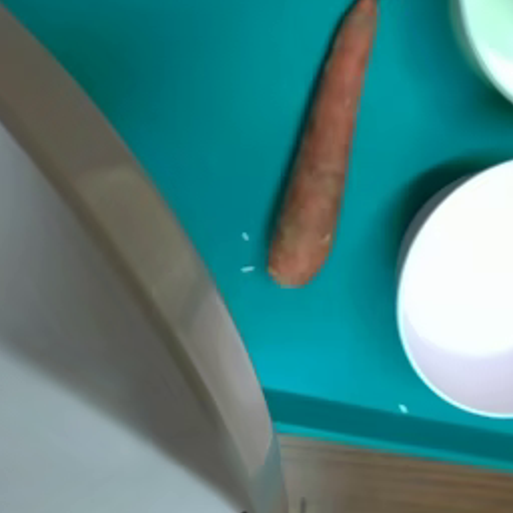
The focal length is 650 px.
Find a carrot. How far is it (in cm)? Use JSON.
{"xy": [313, 195], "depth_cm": 28.3}
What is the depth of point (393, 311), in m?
0.331
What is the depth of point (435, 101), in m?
0.300
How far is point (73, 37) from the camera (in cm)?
27.5
